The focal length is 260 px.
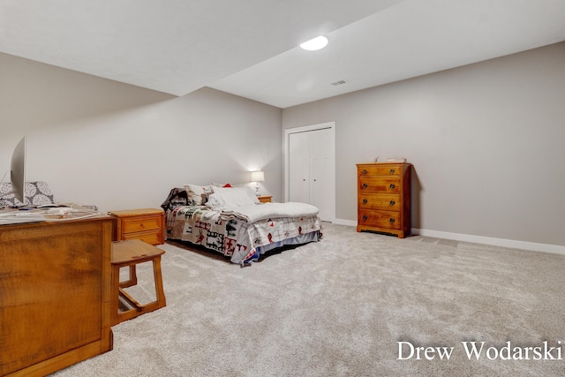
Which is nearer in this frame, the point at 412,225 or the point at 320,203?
the point at 412,225

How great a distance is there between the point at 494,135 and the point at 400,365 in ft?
12.4

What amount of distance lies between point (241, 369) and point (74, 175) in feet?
11.5

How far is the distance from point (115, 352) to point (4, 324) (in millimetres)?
510

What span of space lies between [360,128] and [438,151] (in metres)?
1.43

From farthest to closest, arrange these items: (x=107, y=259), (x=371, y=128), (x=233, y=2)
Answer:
(x=371, y=128)
(x=233, y=2)
(x=107, y=259)

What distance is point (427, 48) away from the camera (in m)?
3.43

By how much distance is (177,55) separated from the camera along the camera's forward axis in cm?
293

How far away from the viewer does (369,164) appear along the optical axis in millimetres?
4477

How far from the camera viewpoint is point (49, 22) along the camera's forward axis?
93.4 inches

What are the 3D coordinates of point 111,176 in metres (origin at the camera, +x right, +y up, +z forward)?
(-2.45, 0.18, 3.78)

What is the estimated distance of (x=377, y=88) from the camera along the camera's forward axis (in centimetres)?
485

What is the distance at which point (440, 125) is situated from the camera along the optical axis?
4176 millimetres

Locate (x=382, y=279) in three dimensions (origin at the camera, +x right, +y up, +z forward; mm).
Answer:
(936, -849, 2459)

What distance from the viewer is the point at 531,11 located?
2.68 m

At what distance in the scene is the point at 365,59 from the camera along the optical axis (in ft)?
12.3

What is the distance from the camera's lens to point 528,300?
6.70ft

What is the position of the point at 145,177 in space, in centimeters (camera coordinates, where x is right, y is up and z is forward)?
(-214, 17, 411)

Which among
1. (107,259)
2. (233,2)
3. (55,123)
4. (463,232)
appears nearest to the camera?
(107,259)

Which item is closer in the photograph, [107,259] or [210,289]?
[107,259]

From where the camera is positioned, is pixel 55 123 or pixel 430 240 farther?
pixel 430 240

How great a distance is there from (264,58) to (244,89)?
2124 mm

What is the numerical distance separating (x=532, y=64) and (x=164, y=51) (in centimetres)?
461
